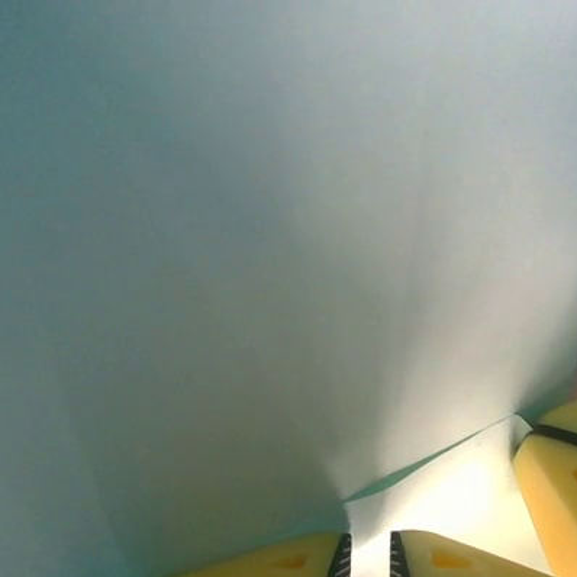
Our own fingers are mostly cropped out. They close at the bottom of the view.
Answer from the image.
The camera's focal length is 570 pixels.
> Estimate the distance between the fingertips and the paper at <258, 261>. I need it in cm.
5.7
